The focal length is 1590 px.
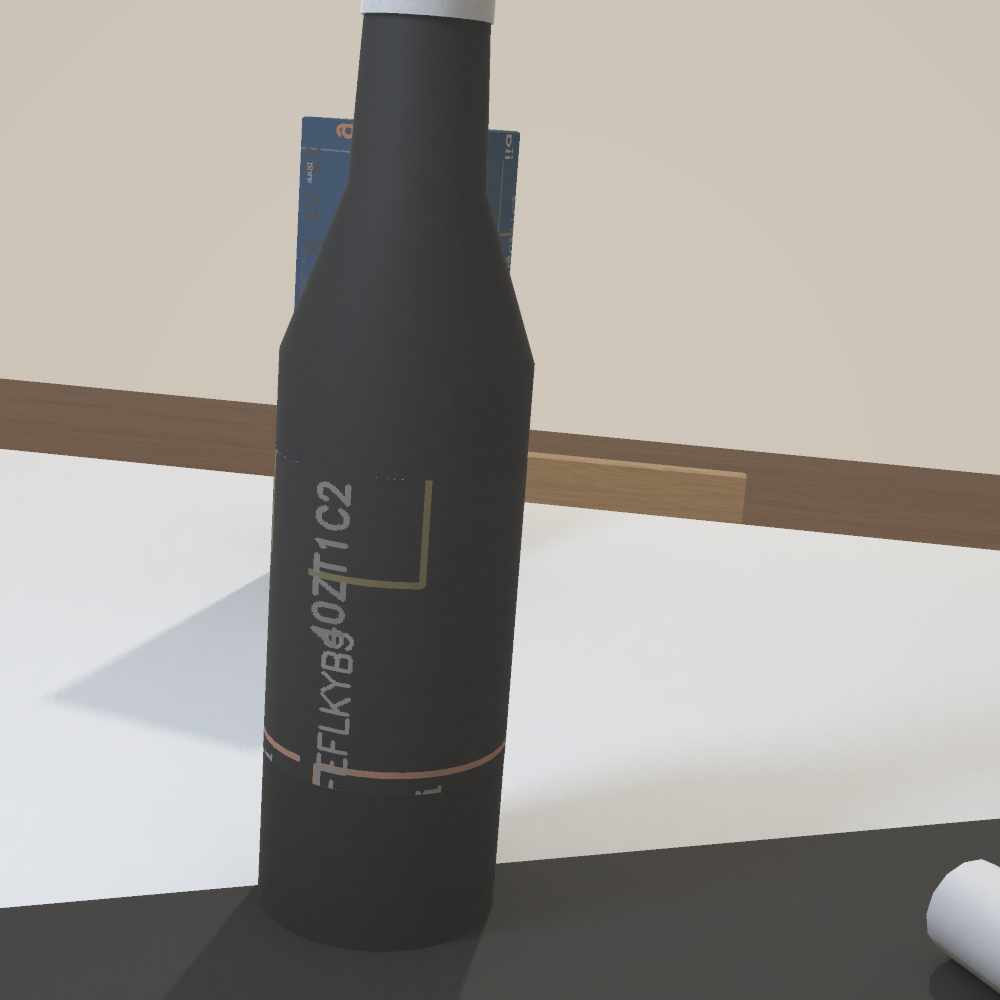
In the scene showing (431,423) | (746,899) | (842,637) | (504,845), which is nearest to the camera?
(431,423)

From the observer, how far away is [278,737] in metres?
0.377

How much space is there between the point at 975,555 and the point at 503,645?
0.485 m

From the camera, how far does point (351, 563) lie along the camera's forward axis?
1.167ft

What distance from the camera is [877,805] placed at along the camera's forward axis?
489 millimetres

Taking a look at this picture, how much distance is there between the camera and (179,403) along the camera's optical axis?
4986 mm

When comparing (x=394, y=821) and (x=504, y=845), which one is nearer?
(x=394, y=821)

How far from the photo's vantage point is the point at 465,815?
0.378m

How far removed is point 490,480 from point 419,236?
0.057 meters

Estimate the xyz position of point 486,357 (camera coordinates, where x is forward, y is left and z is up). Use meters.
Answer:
(0.352, 0.003, 0.032)

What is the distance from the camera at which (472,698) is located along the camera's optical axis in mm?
371

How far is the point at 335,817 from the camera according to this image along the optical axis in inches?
14.58

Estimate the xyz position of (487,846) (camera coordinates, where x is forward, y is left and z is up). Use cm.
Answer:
(38.9, 0.3, -8.5)

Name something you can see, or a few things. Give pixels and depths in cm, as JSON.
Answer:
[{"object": "bottle", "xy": [397, 514], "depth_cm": 35.2}]

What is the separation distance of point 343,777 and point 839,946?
0.434 ft

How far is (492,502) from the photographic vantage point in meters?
0.361

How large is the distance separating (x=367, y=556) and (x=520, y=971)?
0.346ft

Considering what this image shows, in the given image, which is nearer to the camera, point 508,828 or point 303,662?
point 303,662
